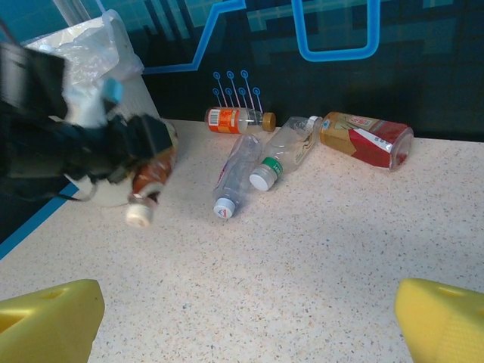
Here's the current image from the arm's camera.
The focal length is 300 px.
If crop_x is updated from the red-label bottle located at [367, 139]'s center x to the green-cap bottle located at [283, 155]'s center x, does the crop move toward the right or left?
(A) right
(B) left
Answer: (B)
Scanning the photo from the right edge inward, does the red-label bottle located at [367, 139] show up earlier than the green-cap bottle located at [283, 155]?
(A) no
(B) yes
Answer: (B)
